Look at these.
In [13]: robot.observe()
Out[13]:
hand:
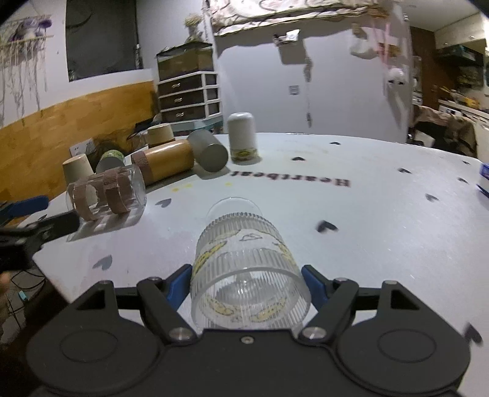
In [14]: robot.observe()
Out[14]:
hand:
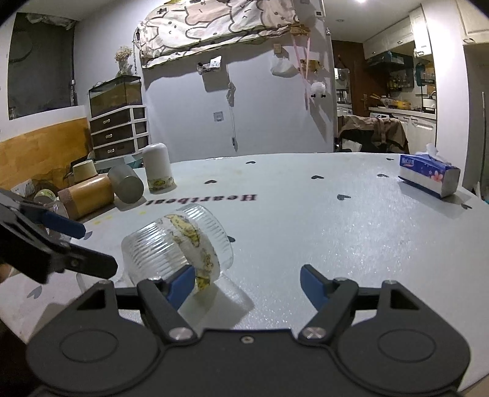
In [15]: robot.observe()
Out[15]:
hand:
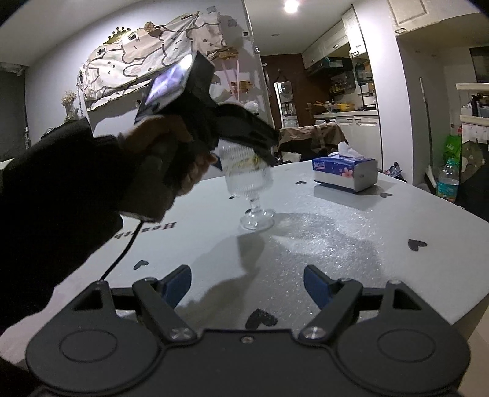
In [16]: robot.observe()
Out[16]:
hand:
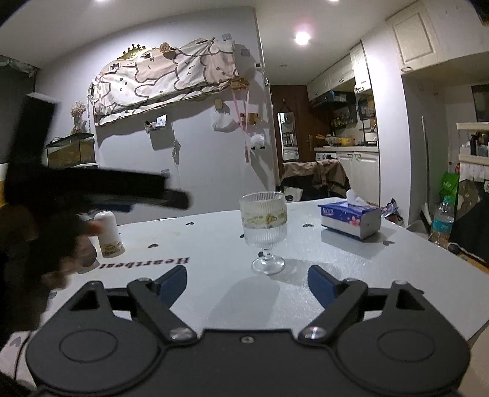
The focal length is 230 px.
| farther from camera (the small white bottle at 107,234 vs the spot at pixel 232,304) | The small white bottle at 107,234 |
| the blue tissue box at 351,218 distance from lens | 17.3 in |
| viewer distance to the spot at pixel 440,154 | 53.8 in |
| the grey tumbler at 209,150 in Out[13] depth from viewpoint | 17.0 in |
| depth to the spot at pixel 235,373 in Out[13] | 1.7 in |
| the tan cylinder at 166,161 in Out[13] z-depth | 16.8 in |
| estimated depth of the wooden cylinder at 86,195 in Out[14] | 15.2 in |
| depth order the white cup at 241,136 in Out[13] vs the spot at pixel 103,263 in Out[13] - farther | The white cup at 241,136 in Out[13] |
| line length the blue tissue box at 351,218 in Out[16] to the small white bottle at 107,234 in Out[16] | 23.0 in |
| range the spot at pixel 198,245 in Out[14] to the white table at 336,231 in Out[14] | 7.2 in |
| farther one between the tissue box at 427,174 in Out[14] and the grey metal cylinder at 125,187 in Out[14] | The grey metal cylinder |
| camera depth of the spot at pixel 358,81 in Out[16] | 71.8 in |
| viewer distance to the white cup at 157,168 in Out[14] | 19.2 in |
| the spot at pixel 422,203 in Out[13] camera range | 11.2 in |
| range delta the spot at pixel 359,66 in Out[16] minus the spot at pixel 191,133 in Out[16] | 16.8 in |
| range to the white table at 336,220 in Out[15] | 13.0 in |
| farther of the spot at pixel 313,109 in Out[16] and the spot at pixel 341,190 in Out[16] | The spot at pixel 313,109 in Out[16] |
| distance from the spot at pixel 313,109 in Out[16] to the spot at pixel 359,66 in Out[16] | 65.8 in |
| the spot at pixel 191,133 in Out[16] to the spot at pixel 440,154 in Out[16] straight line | 77.6 in |
